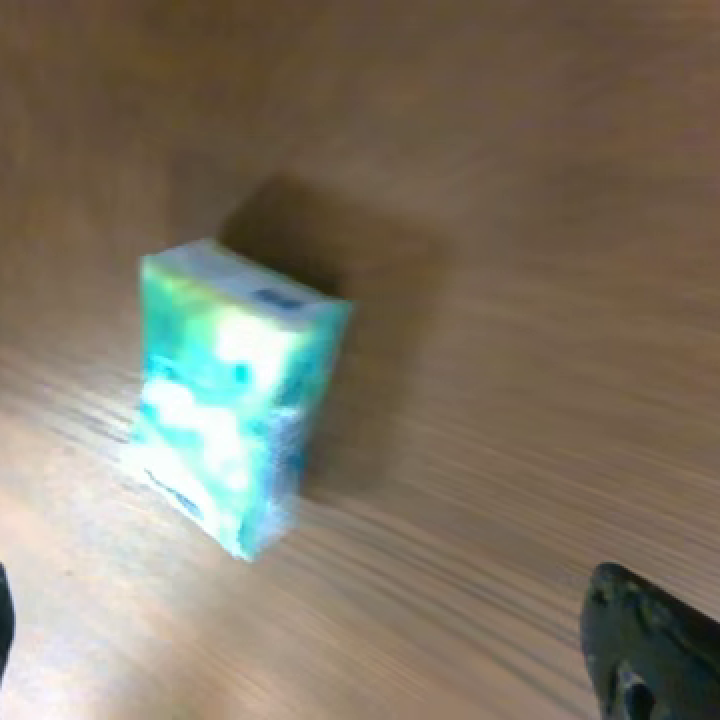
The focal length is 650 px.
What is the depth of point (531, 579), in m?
0.167
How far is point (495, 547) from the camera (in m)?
0.170
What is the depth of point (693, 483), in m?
0.138
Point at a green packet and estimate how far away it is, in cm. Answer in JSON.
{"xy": [245, 329], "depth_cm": 15.2}
